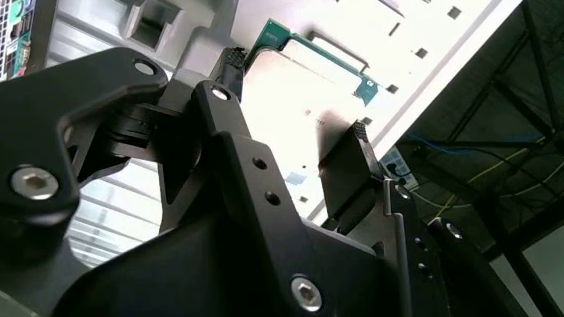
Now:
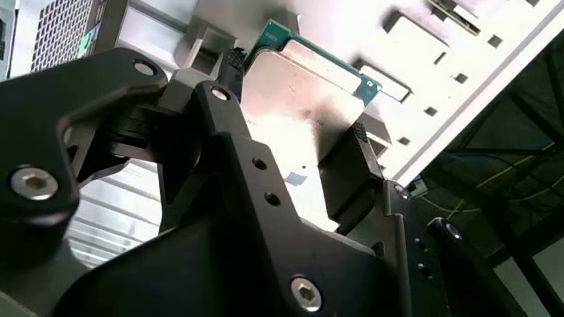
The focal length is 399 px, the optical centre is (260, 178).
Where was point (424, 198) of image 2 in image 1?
[415, 193]
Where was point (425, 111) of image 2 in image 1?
[387, 89]
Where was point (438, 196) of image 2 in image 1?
[429, 191]
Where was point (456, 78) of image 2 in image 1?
[417, 53]
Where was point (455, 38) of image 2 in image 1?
[406, 6]
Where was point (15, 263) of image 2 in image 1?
on the gripper
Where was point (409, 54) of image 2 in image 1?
[363, 25]
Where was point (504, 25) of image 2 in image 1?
out of view
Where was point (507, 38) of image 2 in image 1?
[465, 9]
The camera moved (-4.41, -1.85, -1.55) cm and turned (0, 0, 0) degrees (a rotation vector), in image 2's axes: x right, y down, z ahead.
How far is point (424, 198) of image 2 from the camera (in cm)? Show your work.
Same point in image 1: (415, 193)
Lens distortion: small
With the camera's turn undone = (415, 193) rotated by (0, 0, 0) degrees = (415, 193)
Parallax in x = 415 − 424 = -9 px, too small to triangulate
Depth ≈ 153.4 cm
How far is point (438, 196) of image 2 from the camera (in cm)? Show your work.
Same point in image 1: (429, 191)
Lens distortion: small
With the camera's turn undone = (429, 191) rotated by (0, 0, 0) degrees = (429, 191)
Parallax in x = 429 − 438 = -9 px, too small to triangulate
Depth ≈ 152.3 cm
